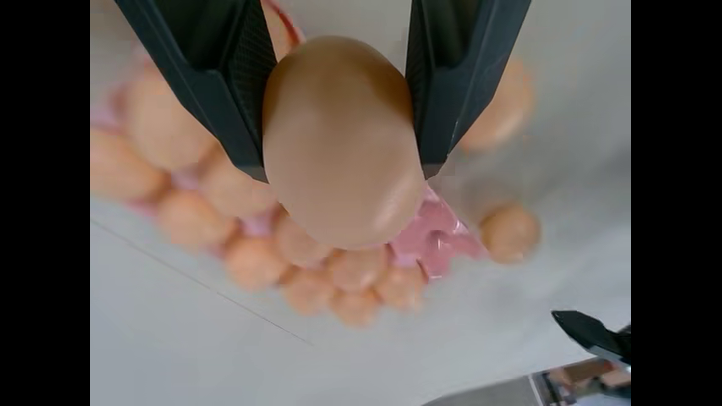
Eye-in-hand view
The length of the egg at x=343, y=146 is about 47 millimeters.
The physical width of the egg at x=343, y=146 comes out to 32 millimeters.
